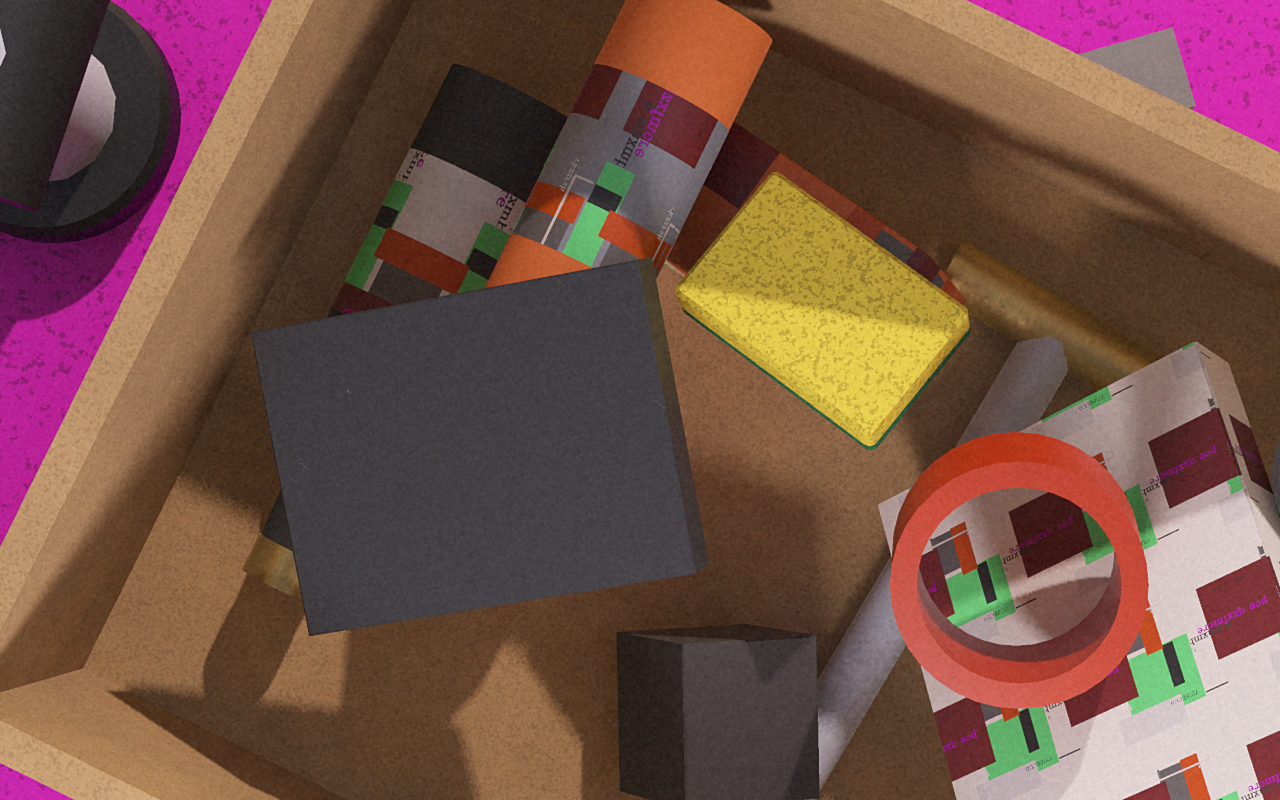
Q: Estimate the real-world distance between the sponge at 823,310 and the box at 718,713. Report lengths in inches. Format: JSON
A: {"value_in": 6.9}
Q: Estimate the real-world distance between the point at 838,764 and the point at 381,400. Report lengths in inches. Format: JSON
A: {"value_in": 11.2}
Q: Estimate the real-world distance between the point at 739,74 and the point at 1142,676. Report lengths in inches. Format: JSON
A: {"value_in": 11.1}
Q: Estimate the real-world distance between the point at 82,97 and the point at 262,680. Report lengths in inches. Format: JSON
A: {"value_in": 10.5}
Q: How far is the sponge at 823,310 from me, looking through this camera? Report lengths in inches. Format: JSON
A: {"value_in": 44.8}
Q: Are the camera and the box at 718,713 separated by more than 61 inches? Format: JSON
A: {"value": false}
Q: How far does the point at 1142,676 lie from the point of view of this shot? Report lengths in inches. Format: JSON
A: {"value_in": 44.6}
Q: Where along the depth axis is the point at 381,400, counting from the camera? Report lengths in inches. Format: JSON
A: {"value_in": 44.1}
